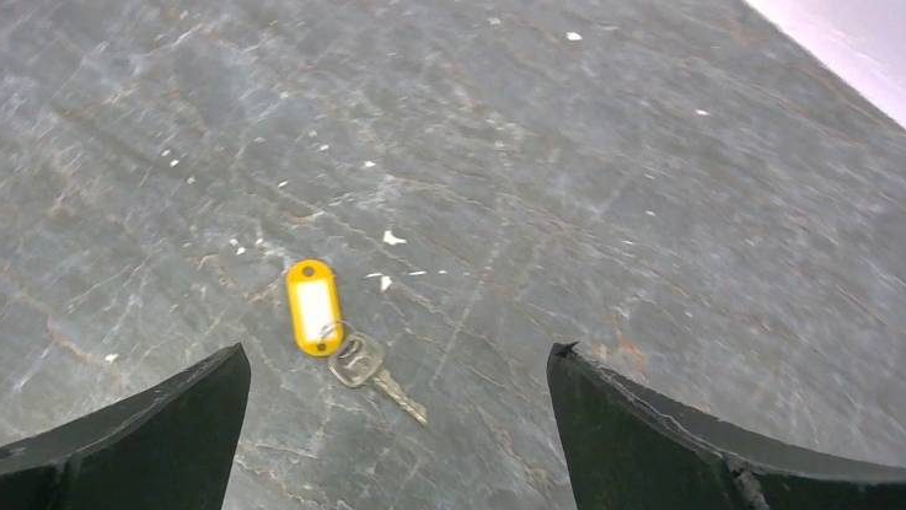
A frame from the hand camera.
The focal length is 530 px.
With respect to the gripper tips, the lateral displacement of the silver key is 0.8 inches to the left.
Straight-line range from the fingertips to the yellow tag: 4.6 inches.
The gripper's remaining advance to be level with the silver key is 2.0 inches.
